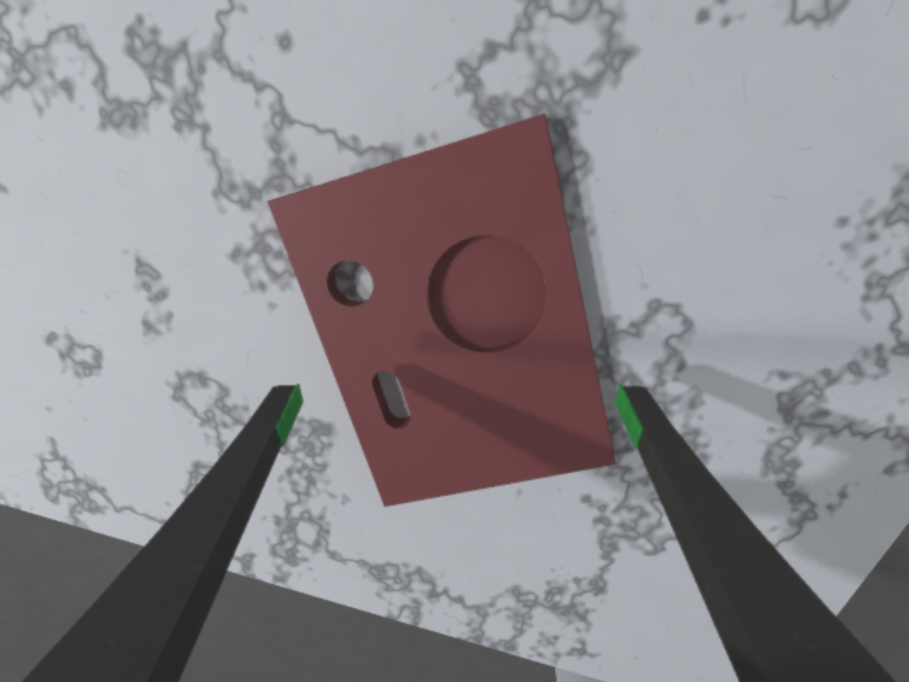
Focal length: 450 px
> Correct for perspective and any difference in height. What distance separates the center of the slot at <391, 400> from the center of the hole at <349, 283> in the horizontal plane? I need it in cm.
4.6 cm
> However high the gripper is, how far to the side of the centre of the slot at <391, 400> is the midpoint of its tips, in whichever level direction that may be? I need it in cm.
3.3 cm
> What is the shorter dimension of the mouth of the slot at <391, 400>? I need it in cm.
1.1 cm
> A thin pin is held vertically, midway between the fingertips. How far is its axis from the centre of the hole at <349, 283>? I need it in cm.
4.9 cm
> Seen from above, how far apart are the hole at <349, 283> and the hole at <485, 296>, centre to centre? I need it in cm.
4.8 cm
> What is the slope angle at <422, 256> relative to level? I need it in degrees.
0°
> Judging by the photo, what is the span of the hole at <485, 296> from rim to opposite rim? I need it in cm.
4.1 cm
